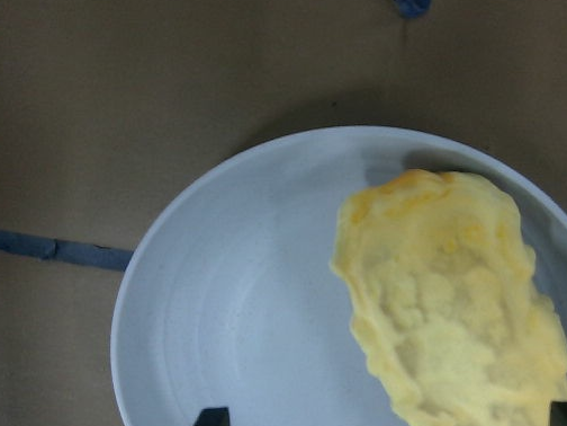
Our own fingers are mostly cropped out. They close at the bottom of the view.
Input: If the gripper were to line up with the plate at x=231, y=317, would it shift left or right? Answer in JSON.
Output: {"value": "left"}
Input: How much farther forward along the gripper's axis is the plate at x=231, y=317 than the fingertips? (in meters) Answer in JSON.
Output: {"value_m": 0.070}
